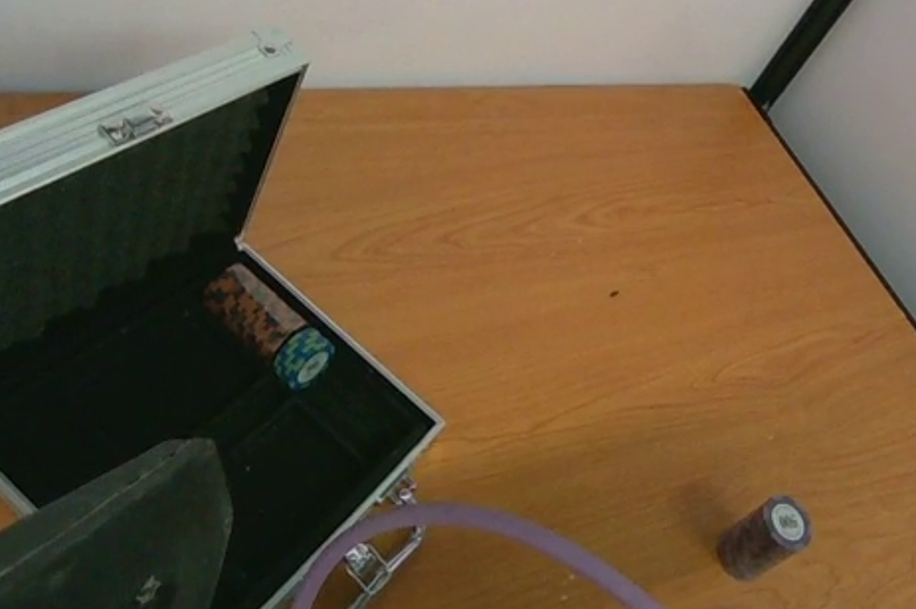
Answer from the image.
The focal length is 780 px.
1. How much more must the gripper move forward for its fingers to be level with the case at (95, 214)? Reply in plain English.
Approximately 11.7 in.
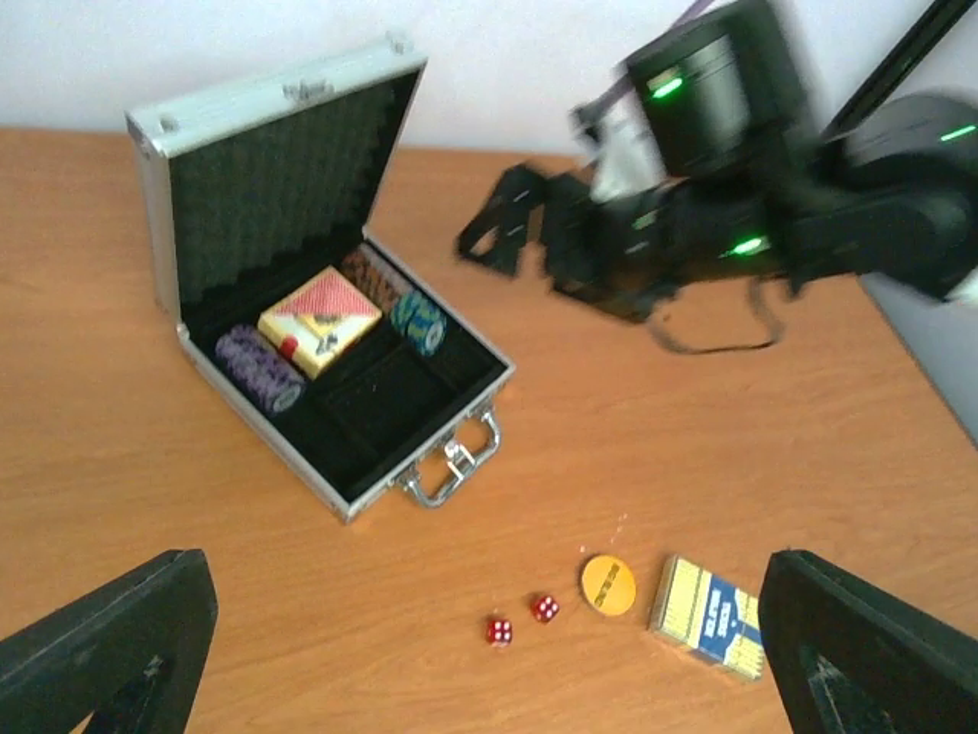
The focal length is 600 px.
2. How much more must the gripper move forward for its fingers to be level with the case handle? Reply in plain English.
Approximately 14.3 in.
